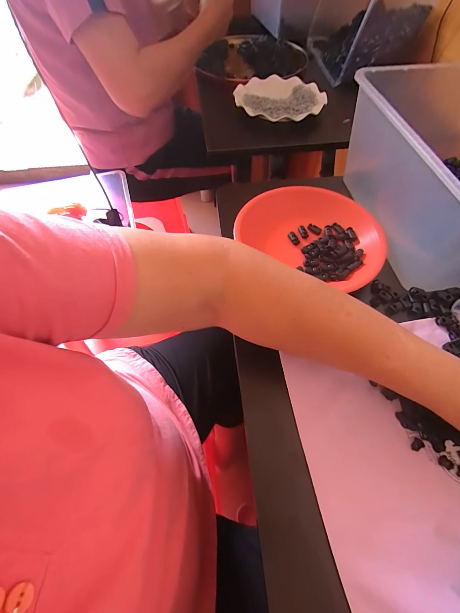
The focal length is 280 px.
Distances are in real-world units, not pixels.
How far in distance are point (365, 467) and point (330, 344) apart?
0.122 meters

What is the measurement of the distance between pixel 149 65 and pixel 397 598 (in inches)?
30.41

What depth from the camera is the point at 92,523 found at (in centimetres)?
17.2

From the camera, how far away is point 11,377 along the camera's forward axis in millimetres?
156

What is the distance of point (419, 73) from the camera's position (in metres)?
0.385

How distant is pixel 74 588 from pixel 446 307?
1.367 feet

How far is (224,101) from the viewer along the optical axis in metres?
0.594

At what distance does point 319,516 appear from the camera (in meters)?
0.241

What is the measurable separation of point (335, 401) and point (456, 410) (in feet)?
0.309

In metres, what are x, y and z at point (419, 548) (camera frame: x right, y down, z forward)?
(0.153, 0.195, 0.225)

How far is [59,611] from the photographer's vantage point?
14.6 centimetres

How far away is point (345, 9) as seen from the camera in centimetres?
76.4

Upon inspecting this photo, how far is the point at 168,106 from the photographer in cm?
80.2

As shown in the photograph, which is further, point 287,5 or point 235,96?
point 287,5

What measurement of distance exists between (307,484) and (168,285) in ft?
0.709

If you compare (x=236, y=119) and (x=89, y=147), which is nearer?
(x=236, y=119)

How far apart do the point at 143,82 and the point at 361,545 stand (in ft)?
2.470

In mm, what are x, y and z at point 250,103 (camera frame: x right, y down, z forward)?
(40, -408, 562)

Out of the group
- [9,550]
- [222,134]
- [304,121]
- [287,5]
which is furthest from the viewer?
[287,5]

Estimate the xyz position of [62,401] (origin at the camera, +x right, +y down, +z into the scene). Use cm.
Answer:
(-10.6, 6.0, 17.7)

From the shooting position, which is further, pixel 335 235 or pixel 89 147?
pixel 89 147

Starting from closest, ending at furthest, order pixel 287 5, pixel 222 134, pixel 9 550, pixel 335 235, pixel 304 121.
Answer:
1. pixel 9 550
2. pixel 335 235
3. pixel 304 121
4. pixel 222 134
5. pixel 287 5

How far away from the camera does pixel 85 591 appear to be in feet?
0.517
